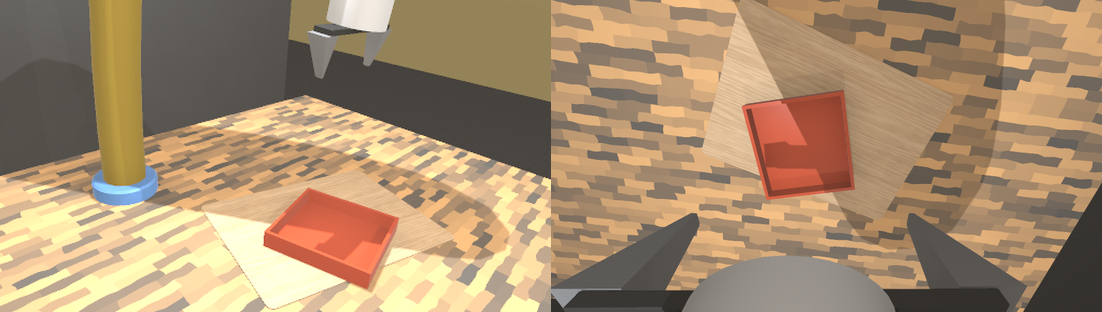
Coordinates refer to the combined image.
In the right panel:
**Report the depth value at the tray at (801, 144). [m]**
0.319 metres

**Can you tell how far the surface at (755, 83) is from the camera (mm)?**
295 millimetres

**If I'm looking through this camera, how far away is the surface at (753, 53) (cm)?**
28.3 centimetres

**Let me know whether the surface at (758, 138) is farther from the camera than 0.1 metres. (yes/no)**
Yes

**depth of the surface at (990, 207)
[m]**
0.355 metres

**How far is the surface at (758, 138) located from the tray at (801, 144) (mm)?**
59 millimetres

